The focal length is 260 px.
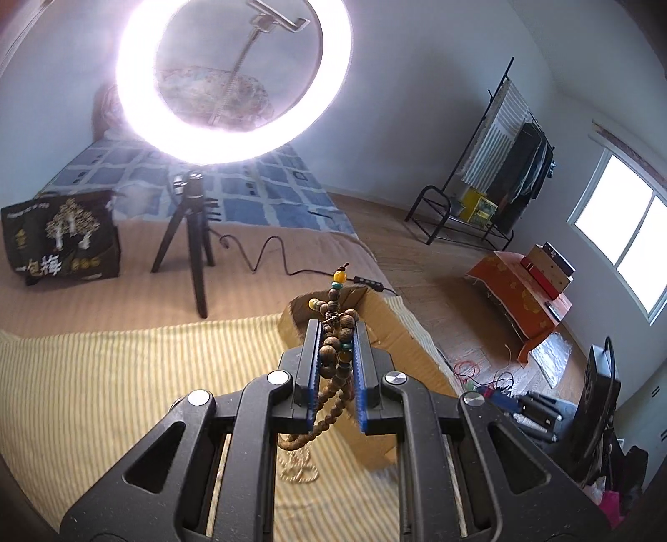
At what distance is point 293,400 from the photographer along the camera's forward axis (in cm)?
7.0

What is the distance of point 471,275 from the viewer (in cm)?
157.4

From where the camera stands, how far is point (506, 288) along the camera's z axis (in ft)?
4.449

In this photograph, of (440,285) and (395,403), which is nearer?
(395,403)

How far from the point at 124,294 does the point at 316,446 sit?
13.73 inches

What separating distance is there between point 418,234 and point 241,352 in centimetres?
181.8

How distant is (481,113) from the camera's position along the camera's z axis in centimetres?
174.9

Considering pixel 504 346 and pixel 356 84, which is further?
pixel 356 84

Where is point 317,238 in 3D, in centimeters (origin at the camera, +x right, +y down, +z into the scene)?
(-4.1, -6.1, 62.6)

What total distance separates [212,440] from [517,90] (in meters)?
2.353

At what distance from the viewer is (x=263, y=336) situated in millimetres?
355

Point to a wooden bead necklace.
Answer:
[333, 350]

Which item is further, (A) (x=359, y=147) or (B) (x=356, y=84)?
(A) (x=359, y=147)

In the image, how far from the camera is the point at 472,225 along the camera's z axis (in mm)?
2066

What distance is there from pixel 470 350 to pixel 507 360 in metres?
0.324

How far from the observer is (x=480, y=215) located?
1.996m

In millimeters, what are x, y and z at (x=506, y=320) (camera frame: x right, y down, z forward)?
(1173, 393, 1444)

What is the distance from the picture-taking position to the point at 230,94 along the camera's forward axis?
0.705ft
